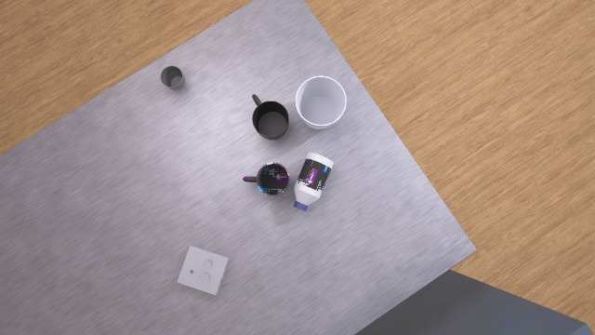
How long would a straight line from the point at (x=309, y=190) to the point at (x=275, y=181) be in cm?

10 cm

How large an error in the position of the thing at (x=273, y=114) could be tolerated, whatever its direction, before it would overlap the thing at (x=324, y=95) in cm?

2 cm

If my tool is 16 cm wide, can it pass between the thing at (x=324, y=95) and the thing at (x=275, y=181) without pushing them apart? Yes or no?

No

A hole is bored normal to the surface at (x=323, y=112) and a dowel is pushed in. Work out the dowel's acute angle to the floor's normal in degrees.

0°

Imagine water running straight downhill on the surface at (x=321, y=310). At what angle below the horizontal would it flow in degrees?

0°

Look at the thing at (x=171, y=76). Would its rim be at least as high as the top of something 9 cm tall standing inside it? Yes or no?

No

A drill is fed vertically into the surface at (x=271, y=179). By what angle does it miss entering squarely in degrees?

0°

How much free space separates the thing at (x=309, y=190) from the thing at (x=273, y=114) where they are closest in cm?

7 cm

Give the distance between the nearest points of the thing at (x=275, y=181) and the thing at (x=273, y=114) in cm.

6 cm

